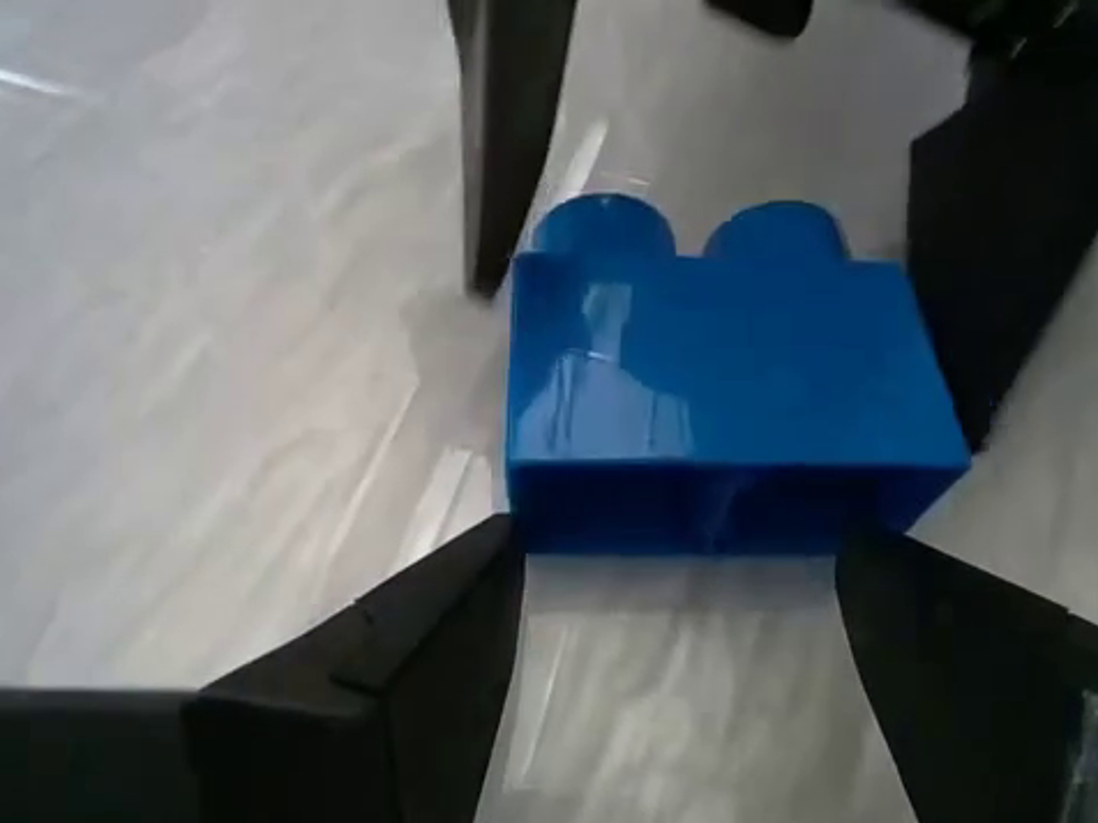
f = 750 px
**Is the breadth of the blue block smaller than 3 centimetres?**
nope

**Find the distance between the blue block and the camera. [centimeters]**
10.0 centimetres

